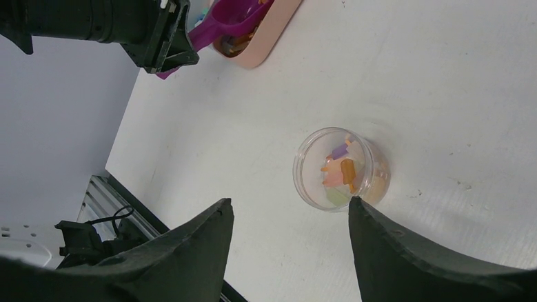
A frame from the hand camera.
| the magenta scoop at (x=234, y=16) forward distance from tips along the gripper's axis (cm) | 36.6 |
| left or right from the gripper to the magenta scoop at (x=234, y=16) | left |
